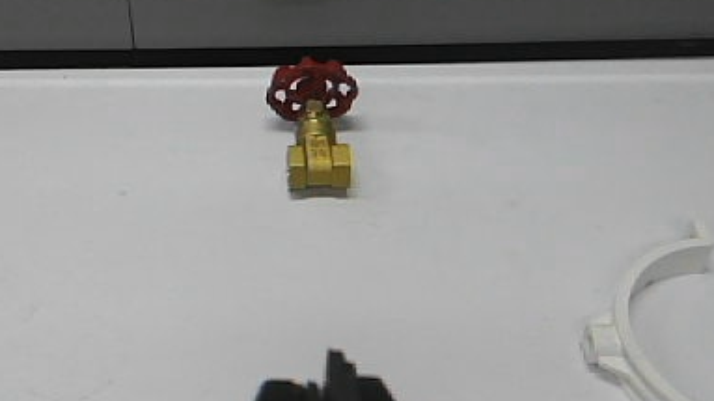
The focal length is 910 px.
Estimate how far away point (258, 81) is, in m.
0.570
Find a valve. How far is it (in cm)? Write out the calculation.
Location: (310, 94)
Endpoints: (312, 58), (312, 187)
Size in pixels = 187 − 58 = 129 px
True size ≈ 7.2 cm
Distance from the camera = focal length × true size ÷ size in pixels = 910 × 7.2 ÷ 129 = 50.8 cm
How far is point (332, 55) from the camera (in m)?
0.594
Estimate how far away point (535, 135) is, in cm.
53.8
